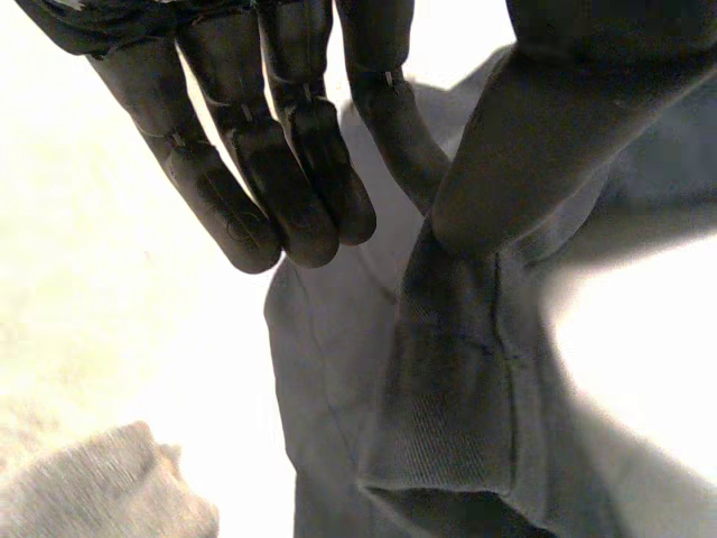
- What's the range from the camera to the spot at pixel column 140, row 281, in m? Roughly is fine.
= 0.59
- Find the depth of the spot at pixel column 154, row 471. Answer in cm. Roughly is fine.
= 36
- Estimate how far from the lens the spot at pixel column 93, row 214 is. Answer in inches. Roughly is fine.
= 22
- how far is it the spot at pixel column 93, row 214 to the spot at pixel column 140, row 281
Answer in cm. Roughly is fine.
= 10
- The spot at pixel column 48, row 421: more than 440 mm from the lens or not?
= Yes.
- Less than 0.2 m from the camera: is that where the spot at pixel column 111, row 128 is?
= No.
